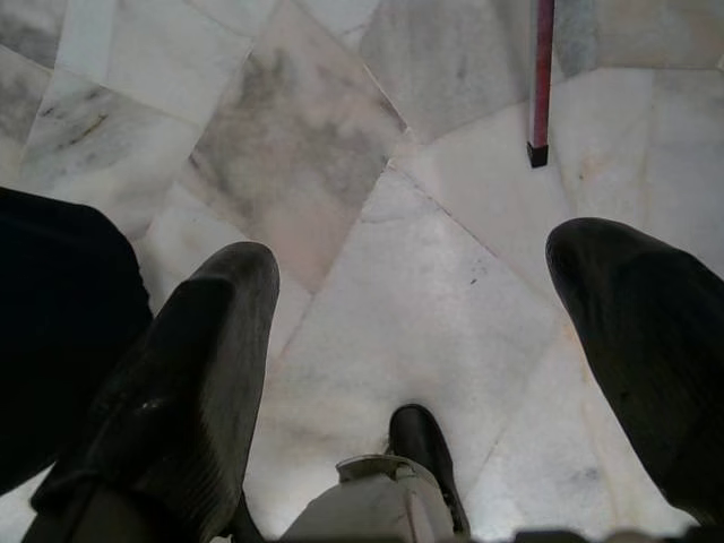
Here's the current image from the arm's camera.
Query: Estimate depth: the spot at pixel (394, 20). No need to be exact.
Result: 68 cm
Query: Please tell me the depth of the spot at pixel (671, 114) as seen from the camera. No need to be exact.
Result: 59 cm
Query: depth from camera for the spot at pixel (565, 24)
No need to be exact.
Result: 63 cm
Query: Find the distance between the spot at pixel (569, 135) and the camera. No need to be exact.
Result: 61 cm
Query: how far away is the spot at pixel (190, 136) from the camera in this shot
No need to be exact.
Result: 72 cm
